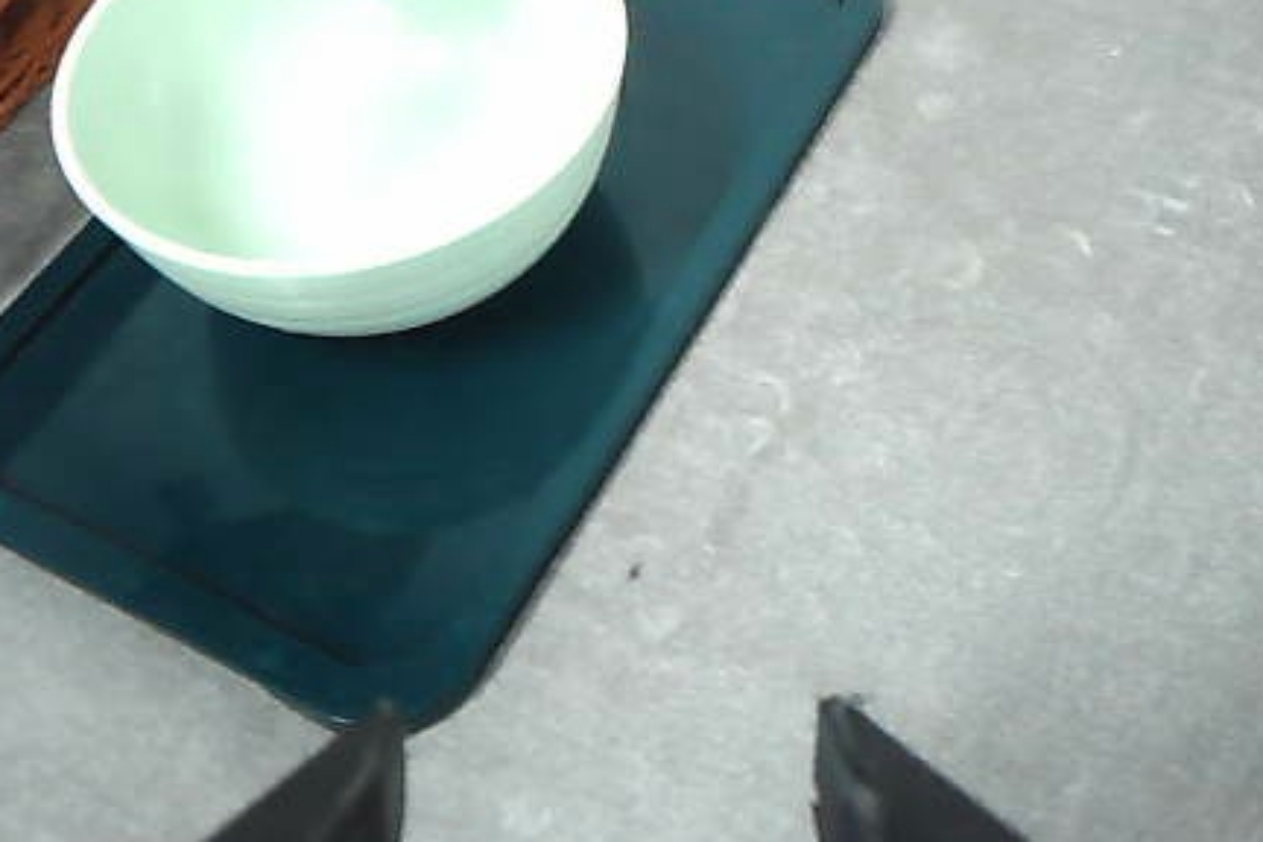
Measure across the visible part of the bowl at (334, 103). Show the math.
True size ≈ 12.3 cm
Edge pixels: (54, 102), (615, 102)
Size in the image = 615 - 54 = 561 px
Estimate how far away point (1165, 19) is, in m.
0.38
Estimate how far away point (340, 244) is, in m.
0.34
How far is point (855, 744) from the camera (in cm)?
11.4
